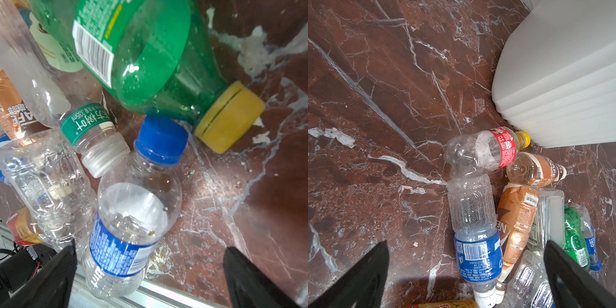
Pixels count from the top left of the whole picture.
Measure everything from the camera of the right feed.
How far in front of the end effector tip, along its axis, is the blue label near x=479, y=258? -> Roughly 0.074 metres.
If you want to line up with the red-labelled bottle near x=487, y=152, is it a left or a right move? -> Should be right.
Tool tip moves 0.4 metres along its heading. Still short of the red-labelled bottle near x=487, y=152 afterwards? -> no
